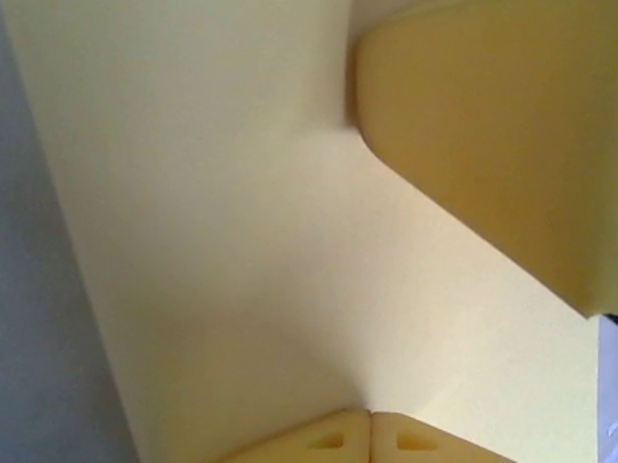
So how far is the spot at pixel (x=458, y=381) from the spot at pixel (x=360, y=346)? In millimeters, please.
Approximately 28mm.

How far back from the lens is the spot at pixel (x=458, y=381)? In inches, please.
4.2in or so.

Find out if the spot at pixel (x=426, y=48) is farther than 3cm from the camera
Yes

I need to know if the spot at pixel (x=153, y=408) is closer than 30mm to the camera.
No

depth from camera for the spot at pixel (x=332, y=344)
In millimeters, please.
About 86mm.

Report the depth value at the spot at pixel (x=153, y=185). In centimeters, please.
Depth: 6.5cm.

